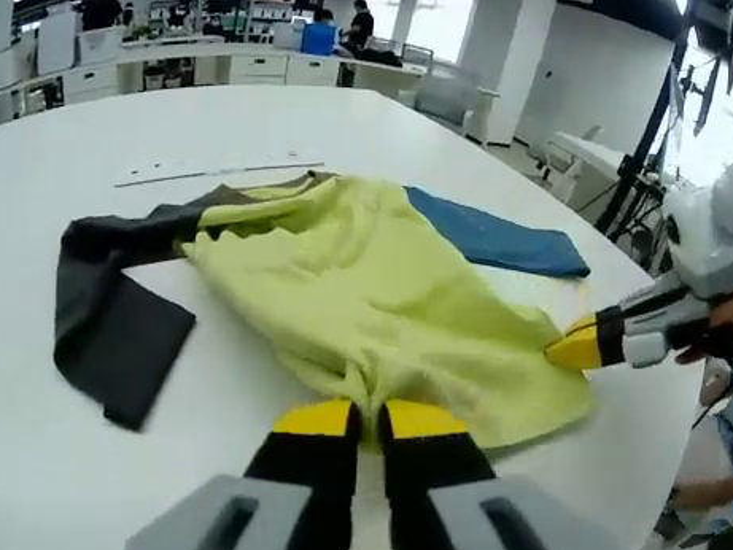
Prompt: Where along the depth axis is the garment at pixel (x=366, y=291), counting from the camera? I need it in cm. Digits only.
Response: 23.9

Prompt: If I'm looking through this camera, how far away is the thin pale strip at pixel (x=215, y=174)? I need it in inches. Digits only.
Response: 14.8

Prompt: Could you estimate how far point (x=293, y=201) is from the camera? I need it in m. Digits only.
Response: 0.308

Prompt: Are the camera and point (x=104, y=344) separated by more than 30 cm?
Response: no

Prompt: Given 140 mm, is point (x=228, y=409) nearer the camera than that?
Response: no

